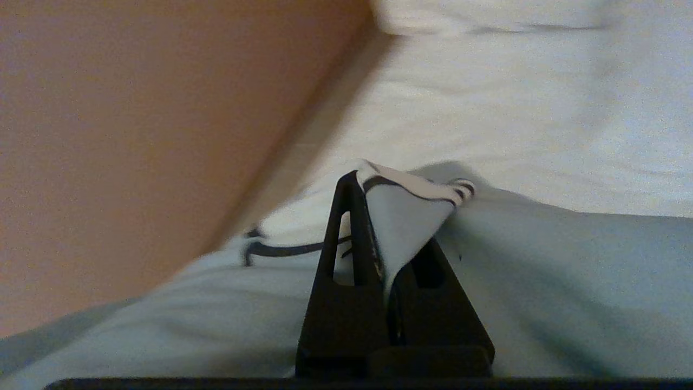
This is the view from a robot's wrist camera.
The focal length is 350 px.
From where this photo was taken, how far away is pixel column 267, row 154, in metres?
1.51

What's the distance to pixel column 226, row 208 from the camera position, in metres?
1.40

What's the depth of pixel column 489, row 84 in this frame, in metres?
0.71

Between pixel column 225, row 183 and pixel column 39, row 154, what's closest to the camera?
pixel column 39, row 154

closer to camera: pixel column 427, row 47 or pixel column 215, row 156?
pixel column 427, row 47

